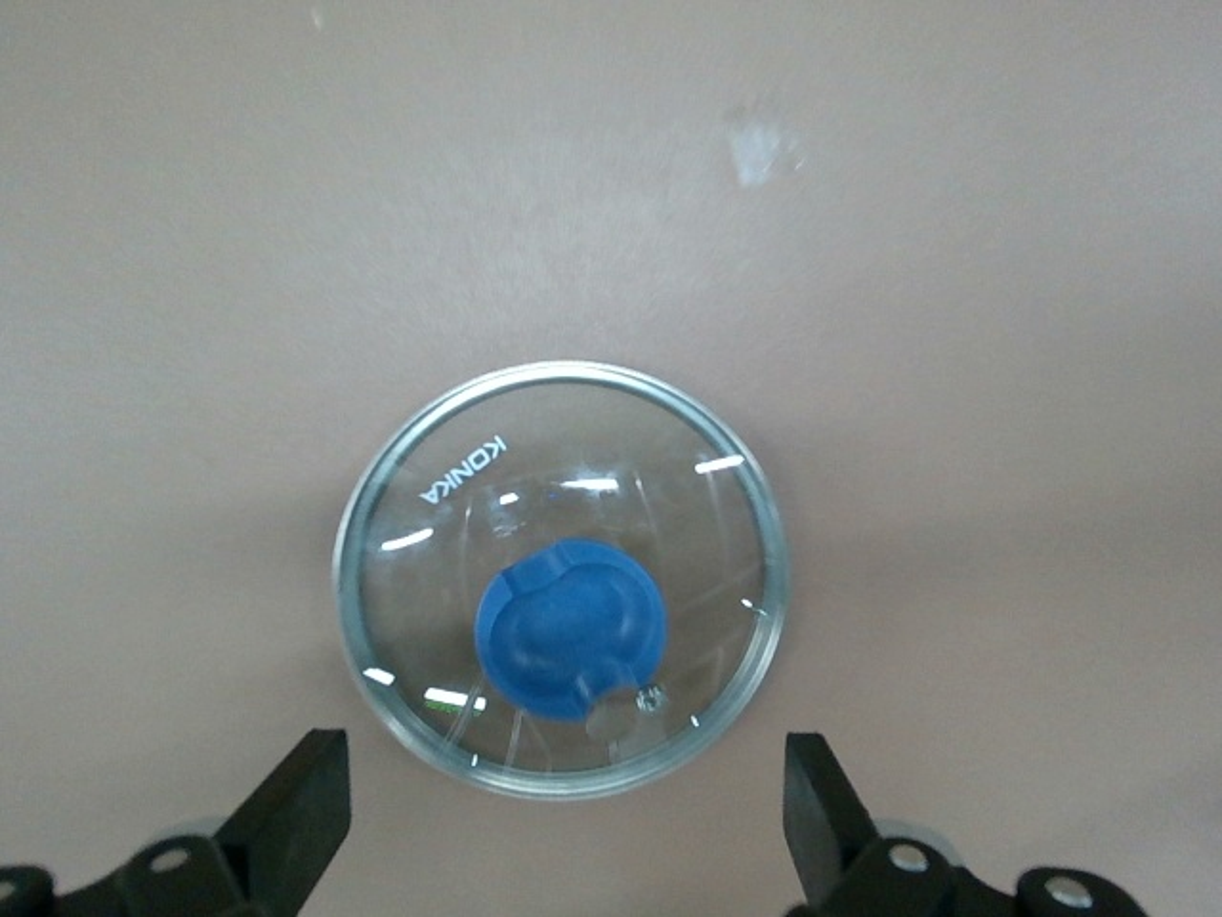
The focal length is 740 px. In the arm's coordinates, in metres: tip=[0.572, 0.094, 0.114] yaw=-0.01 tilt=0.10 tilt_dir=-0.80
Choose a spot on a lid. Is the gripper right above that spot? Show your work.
Lid: at (562, 562)
Where the gripper would land: (568, 625)
Offset right in the image: about -0.001 m
Offset up in the image: about 0.020 m
Image right, in the arm's axes = (cos(yaw), sin(yaw)) = (cos(-0.01), sin(-0.01)) = (1.000, -0.010)
Image up, in the arm's axes = (-sin(yaw), cos(yaw)) = (0.010, 1.000)
Move = offset right * image right + offset up * image up = -0.001 * (1.000, -0.010) + 0.020 * (0.010, 1.000) = (-0.001, 0.020) m
Target = tip + move = (0.572, 0.094) + (-0.001, 0.020) = (0.571, 0.114) m
Distance to move = sqrt((-0.001)^2 + 0.020^2) = 0.02002 m
Lined up (within 0.02 m)? 0.02002 >= 0.02, so no
